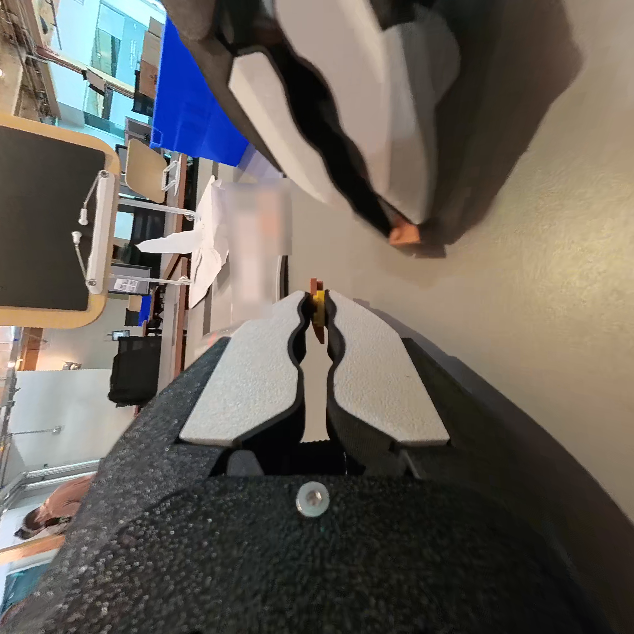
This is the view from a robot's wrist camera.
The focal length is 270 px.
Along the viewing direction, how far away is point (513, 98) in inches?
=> 3.8 in
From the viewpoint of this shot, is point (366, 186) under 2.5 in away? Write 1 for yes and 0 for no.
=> 0
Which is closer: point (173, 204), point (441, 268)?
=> Point (441, 268)
